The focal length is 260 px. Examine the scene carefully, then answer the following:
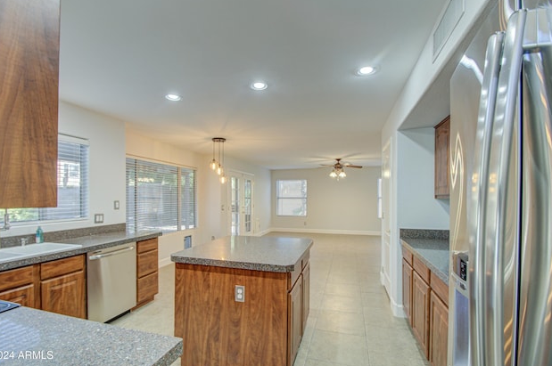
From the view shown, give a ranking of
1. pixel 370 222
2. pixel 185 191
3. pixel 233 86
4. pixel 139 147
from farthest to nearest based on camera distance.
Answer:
1. pixel 370 222
2. pixel 185 191
3. pixel 139 147
4. pixel 233 86

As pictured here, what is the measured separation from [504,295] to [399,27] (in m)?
1.64

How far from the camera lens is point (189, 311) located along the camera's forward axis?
6.60 feet

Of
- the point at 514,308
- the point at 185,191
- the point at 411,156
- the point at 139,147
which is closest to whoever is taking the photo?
the point at 514,308

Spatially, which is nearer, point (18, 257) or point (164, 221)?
point (18, 257)

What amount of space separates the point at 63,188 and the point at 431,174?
13.4 feet

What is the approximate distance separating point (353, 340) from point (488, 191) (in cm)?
248

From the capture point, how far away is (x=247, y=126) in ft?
12.5

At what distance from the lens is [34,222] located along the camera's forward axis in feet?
8.68

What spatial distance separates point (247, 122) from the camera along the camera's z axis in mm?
3628

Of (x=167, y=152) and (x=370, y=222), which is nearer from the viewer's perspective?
(x=167, y=152)

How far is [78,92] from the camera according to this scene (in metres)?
2.59

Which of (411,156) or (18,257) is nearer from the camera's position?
(18,257)

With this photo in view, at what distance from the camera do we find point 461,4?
1233mm

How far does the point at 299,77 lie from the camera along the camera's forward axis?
227cm

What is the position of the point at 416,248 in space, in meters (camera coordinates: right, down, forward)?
(1.29, 0.60, 2.40)

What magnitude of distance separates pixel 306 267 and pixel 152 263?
200 centimetres

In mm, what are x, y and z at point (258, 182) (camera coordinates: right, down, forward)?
(-590, -30, 8616)

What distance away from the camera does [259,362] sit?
6.14 feet

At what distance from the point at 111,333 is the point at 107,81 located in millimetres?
2245

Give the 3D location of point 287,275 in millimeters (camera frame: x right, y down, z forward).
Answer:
(82, 664, 1872)

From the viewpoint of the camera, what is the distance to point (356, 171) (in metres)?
9.03

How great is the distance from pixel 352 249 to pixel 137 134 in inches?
211
